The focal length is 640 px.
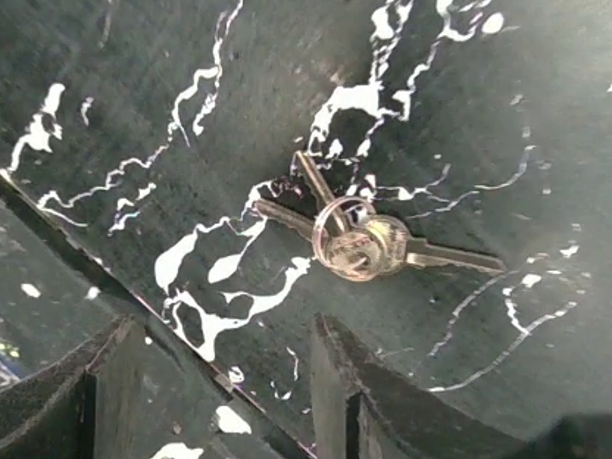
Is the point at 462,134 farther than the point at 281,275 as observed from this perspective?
No

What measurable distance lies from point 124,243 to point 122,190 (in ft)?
0.07

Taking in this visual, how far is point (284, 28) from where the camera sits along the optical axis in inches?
7.22

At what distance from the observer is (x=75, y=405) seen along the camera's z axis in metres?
0.09

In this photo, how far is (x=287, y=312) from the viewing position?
21.7 cm

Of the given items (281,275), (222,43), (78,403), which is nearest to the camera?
(78,403)

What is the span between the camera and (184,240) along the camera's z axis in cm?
21.7

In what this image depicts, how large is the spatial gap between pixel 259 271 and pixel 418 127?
0.07m

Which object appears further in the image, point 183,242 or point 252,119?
point 183,242

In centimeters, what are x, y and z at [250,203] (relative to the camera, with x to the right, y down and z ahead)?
(-1.8, -0.8, 20.5)

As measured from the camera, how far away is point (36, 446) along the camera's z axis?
7.2 centimetres

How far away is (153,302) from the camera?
9.00 inches

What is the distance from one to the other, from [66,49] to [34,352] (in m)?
0.13

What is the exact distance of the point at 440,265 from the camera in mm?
197

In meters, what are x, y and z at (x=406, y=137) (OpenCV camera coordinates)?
(0.028, -0.026, 0.186)

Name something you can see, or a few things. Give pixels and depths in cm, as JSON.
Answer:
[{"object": "key", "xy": [356, 244], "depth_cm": 19.7}]

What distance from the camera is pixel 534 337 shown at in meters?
0.20
